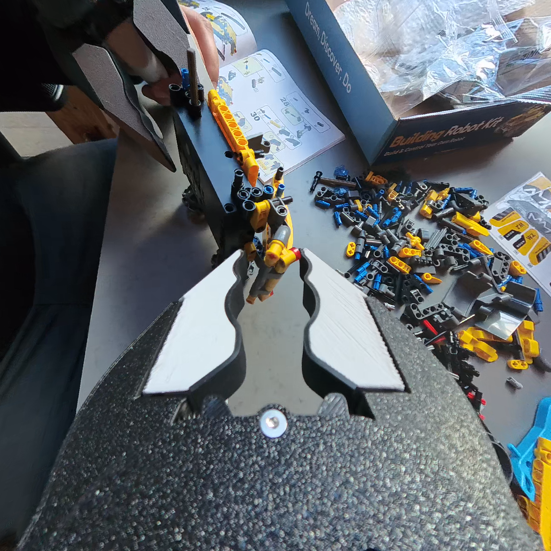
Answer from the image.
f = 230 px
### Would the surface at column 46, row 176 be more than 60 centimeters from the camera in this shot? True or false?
false

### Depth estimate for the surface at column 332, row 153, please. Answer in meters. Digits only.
0.278

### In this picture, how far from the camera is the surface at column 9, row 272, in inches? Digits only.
10.3

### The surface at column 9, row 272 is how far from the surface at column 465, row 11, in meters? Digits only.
0.608

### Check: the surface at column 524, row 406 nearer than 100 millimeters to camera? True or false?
false

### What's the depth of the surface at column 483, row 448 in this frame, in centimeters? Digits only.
5.1

